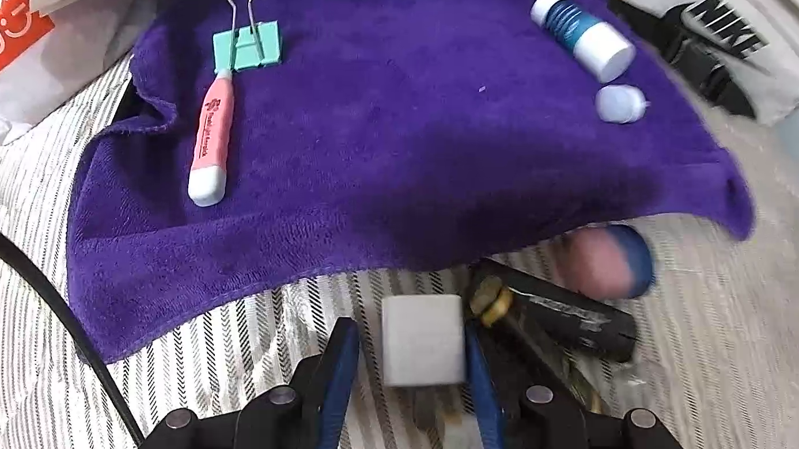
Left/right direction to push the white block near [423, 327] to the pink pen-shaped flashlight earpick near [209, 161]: left.
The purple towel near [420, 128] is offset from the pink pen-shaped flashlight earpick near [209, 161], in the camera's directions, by 9.4 centimeters to the right, 1.9 centimeters up and 2.9 centimeters forward.
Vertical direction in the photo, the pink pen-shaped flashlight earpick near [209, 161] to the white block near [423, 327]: down.
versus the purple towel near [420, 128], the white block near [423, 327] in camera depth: closer
